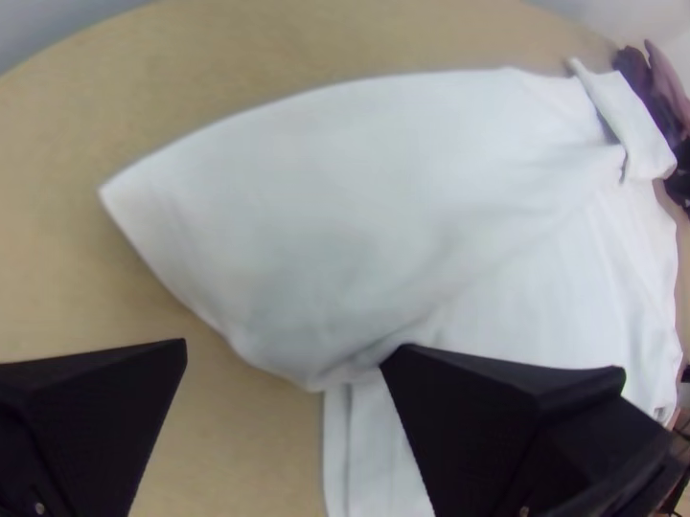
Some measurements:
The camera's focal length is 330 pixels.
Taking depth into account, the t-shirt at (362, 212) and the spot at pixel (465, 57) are 173 millimeters apart.
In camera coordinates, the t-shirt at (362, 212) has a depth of 142 millimeters.
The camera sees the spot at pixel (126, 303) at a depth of 124 millimeters.
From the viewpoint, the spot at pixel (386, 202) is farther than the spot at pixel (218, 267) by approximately 27 millimeters.
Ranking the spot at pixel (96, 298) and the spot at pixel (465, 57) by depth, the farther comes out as the spot at pixel (465, 57).
